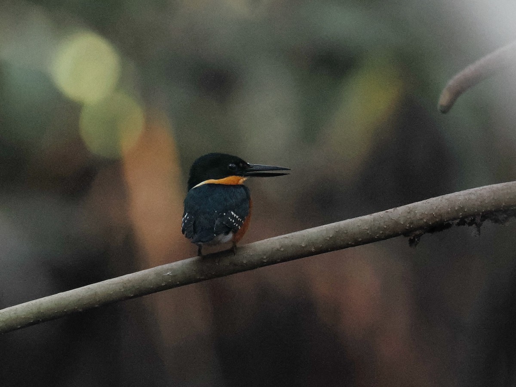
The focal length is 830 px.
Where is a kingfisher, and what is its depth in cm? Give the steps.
Pixel: (220, 198)
Edge pixels: (198, 254), (242, 159)
Size in the image = √((242 - 198)² + (254 - 159)²) = 105 px
Real size ≈ 6.8 cm
Distance from the camera = focal length × real size / size in the image = 830 × 6.8 / 105 = 53.8 cm
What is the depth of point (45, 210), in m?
0.650
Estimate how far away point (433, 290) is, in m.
0.614
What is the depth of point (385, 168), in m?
0.641
